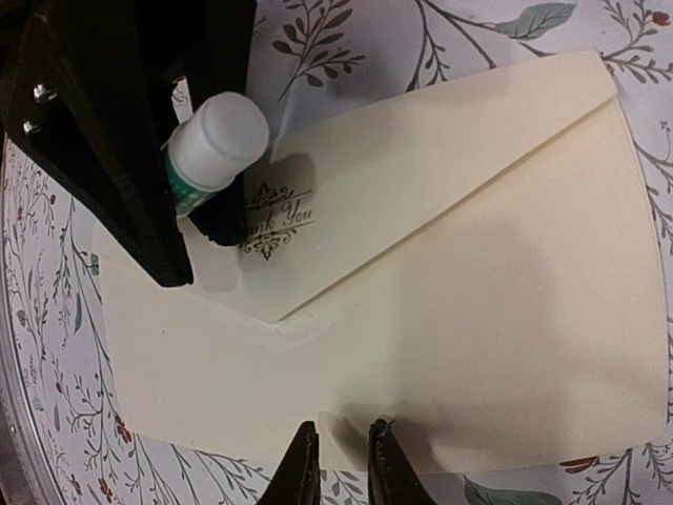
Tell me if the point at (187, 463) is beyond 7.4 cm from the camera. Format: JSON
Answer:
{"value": true}
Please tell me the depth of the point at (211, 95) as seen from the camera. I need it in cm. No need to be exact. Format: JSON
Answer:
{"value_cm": 9}
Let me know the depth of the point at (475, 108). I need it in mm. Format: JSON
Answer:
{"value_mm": 89}
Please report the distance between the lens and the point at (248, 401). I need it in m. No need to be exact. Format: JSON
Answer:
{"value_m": 0.11}
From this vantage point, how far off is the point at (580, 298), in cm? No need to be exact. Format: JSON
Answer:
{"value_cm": 8}
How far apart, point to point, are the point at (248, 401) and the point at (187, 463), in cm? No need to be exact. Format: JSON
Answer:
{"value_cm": 5}
